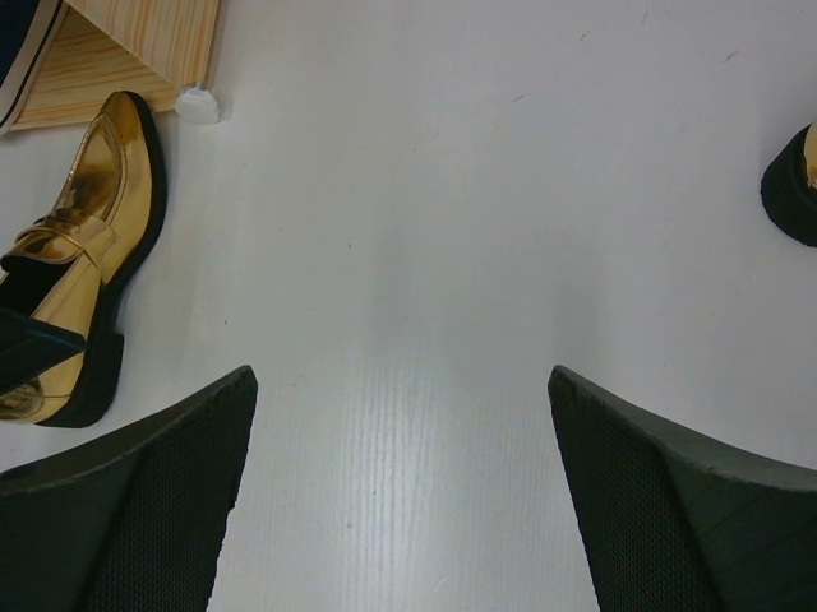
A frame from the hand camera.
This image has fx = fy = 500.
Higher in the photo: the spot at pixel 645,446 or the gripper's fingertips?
The gripper's fingertips.
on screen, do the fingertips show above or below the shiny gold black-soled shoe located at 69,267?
Below.
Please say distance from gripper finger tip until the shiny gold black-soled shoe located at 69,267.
~356 millimetres.
